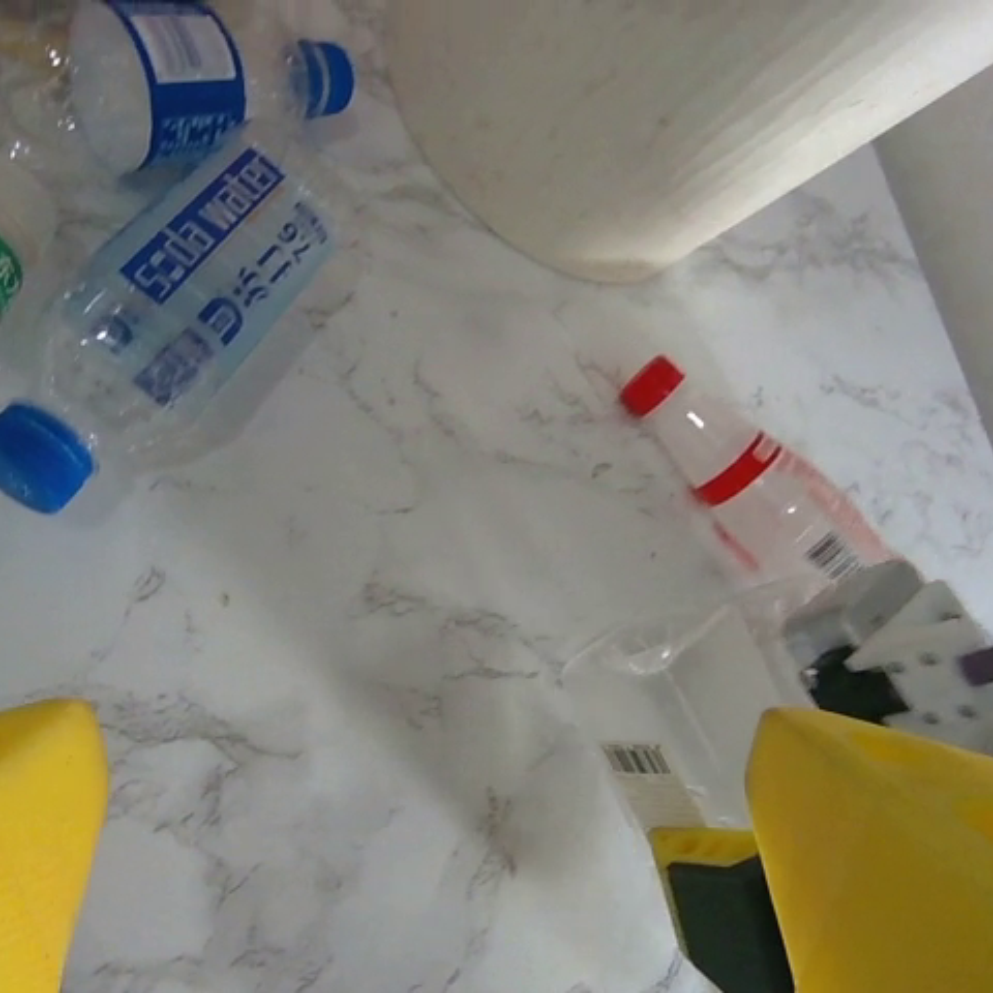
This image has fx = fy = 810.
Which gripper side, left or right, should face the barcode near (632, 760) for a sideways push, as the camera sees it?

right

A crop window is centered on the blue-capped bottle near (176, 329). To re-center it on the barcode near (632, 760), which way should it slide, left or right?

right

Compared with the spot now at the image centre, does the blue-capped bottle near (176, 329) slip out of the picture later or earlier when the camera turns left?

later

